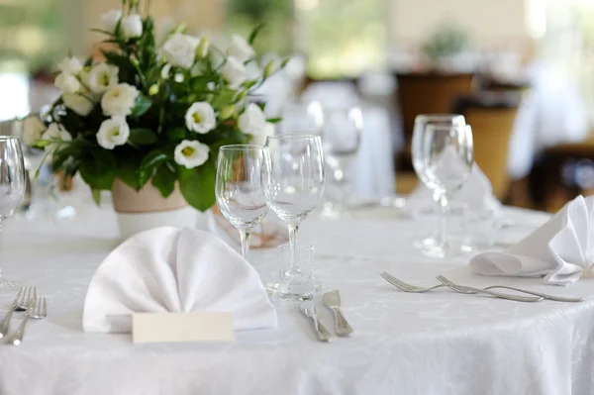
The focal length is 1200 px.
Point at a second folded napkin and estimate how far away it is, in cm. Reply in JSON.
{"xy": [175, 282], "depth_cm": 137.0}
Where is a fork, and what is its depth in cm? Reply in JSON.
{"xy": [465, 291], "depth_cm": 145.5}
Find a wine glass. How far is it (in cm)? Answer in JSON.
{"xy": [419, 130], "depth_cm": 175.3}
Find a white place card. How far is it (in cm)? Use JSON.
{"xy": [181, 327], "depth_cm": 130.4}
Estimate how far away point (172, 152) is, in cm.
166.1
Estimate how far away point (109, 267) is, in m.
1.377
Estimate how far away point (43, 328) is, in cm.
133.9
